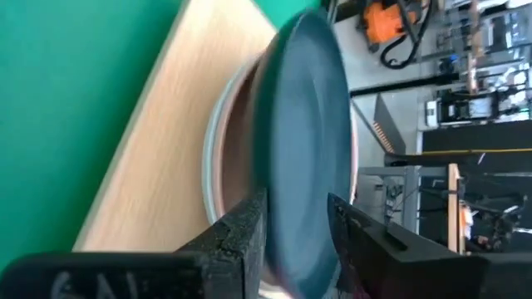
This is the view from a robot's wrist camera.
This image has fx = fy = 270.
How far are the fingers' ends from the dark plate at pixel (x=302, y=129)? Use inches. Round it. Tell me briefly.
The gap is 3 inches.
